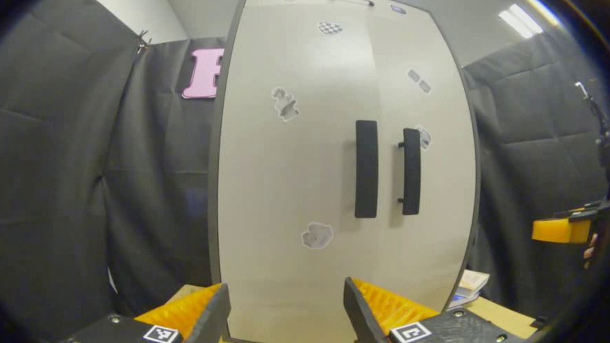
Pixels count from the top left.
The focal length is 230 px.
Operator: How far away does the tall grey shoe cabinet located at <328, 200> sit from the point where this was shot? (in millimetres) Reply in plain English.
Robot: The tall grey shoe cabinet located at <328, 200> appears at a camera distance of 322 millimetres.
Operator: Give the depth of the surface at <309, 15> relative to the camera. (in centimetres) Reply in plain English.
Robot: The camera is separated from the surface at <309, 15> by 37.1 centimetres.
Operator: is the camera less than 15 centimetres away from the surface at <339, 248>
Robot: No.
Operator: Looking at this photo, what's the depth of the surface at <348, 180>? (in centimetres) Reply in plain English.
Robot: The camera is separated from the surface at <348, 180> by 32.7 centimetres.
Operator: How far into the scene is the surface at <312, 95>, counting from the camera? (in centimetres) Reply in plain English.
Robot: From where the picture was taken, the surface at <312, 95> is about 34.1 centimetres away.
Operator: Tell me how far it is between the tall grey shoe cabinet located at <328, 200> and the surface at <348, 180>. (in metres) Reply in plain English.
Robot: The tall grey shoe cabinet located at <328, 200> and the surface at <348, 180> are 0.046 metres apart.
